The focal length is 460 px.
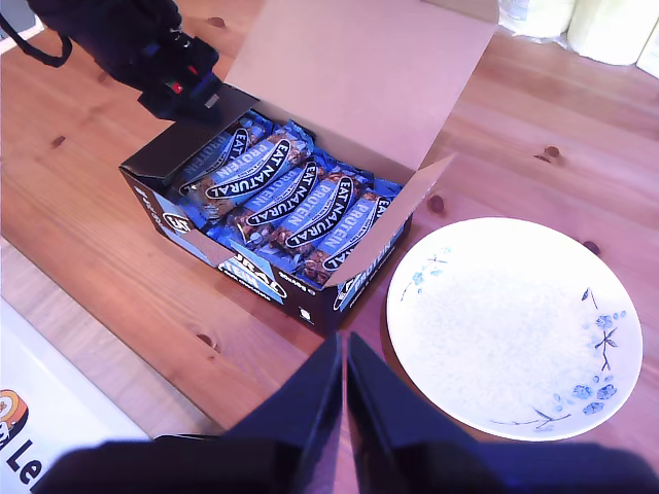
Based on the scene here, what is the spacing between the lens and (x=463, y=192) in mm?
494

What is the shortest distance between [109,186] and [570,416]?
511mm

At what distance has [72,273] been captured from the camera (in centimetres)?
47.0

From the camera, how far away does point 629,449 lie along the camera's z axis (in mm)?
344

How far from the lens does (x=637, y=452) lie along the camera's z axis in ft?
1.121

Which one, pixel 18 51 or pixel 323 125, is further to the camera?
pixel 18 51

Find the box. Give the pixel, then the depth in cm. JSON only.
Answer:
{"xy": [258, 272], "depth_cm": 38.5}

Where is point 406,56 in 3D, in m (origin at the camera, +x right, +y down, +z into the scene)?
(0.062, -0.172, 0.415)

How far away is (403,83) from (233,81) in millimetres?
180

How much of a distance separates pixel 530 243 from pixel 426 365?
0.148 metres

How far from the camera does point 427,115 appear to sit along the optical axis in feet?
1.316

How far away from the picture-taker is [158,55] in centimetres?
30.5

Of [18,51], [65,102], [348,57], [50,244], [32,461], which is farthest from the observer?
[18,51]

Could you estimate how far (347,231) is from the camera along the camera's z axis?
40.0cm

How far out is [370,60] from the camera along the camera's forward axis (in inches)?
16.79

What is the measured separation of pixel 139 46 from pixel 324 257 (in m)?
0.199

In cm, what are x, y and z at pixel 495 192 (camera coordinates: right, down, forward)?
(16.7, -6.0, 49.1)

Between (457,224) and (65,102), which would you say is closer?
(457,224)
